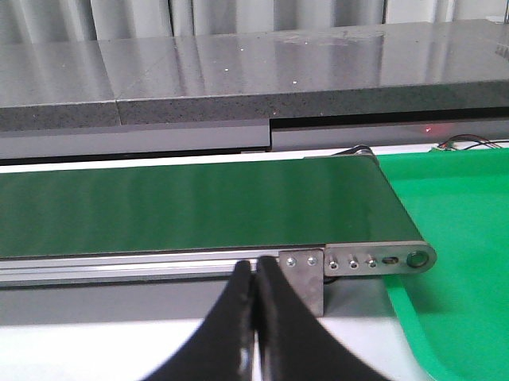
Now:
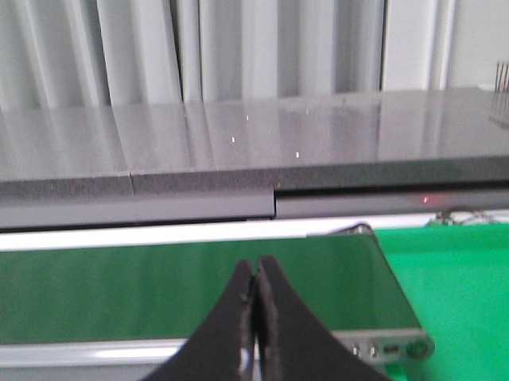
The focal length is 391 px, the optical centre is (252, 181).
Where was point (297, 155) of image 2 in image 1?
[294, 82]
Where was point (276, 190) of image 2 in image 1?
[272, 119]
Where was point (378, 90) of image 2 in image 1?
[382, 23]
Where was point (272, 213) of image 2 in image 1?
[267, 145]
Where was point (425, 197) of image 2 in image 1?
[428, 127]
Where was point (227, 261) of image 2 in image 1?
[220, 182]
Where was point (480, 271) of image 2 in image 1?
[482, 195]
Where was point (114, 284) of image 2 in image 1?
[101, 204]
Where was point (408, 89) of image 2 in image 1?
[412, 21]
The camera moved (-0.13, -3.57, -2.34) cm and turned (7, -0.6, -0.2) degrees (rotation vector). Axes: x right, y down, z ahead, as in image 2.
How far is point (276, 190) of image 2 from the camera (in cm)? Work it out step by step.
Same point in image 1: (272, 119)
Lens distortion: small
Corrected for the turn = (272, 119) rotated by (-7, 0.6, 0.2) degrees = (276, 167)
Disparity in y = 167 − 190 = -23 px
Pixels from centre = 167 − 181 = -14 px
Depth = (focal length × move down − pixels from centre × move ahead) / disparity = (391 × (-3.57) − (-14) × (-2.34)) / (-23) = (-1395.87 − 32.76) / (-23) = -1428.63 / (-23) = 62.1 cm
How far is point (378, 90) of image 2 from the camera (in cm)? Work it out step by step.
Same point in image 1: (382, 23)
Lens distortion: small
Corrected for the turn = (382, 23) rotated by (-7, 0.6, 0.2) degrees = (382, 76)
Disparity in y = 76 − 90 = -14 px
Pixels from centre = 76 − 181 = -105 px
Depth = (focal length × move down − pixels from centre × move ahead) / disparity = (391 × (-3.57) − (-105) × (-2.34)) / (-14) = (-1395.87 − 245.7) / (-14) = -1641.57 / (-14) = 117.3 cm
